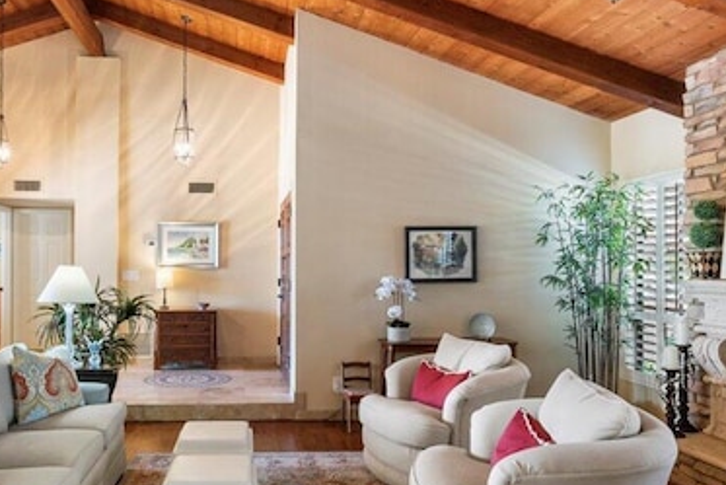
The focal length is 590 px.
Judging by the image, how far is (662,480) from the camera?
2374 mm

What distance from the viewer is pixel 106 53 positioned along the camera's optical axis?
745 cm

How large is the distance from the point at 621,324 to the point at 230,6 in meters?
4.70

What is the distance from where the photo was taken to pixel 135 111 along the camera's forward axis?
294 inches

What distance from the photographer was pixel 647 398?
18.2 ft

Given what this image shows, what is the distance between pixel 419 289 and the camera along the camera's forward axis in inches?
222

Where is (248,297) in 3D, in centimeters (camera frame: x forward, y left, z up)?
(758, 153, -72)

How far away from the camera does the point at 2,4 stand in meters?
6.25

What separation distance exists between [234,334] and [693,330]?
5.01 m

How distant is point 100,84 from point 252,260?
299 centimetres

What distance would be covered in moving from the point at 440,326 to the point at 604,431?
323cm

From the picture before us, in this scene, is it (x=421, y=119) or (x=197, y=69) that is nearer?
(x=421, y=119)

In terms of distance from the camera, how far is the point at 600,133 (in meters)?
6.10

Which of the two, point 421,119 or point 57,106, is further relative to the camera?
point 57,106

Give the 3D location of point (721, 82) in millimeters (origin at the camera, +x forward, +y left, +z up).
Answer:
(4456, -2336, 1050)

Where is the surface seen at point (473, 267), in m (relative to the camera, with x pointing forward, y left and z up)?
(5.73, -0.99, -0.25)

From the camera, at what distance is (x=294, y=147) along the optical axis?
216 inches

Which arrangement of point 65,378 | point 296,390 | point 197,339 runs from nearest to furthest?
point 65,378
point 296,390
point 197,339

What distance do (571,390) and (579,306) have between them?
3062 mm

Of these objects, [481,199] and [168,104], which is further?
[168,104]

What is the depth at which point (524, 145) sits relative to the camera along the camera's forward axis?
5.92 meters

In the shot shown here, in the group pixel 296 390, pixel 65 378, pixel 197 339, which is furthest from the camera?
pixel 197 339

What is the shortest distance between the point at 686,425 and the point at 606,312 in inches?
56.1
